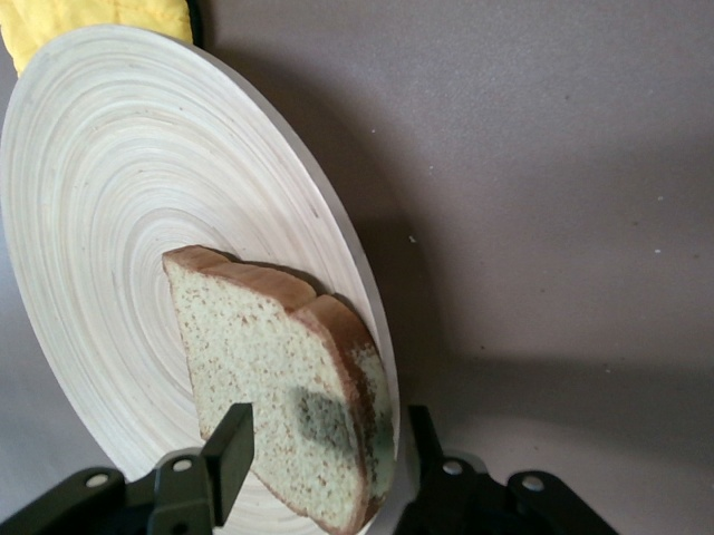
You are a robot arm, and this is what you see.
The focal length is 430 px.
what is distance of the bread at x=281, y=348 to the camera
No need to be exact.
around 7 inches
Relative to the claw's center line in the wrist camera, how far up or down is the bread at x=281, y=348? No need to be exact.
up: 1 inch
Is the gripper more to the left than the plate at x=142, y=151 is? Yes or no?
no
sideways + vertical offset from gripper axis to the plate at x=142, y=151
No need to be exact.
left: 4 inches / up: 5 inches
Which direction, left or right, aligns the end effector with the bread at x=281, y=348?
left
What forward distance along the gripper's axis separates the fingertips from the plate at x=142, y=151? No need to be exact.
around 3 inches
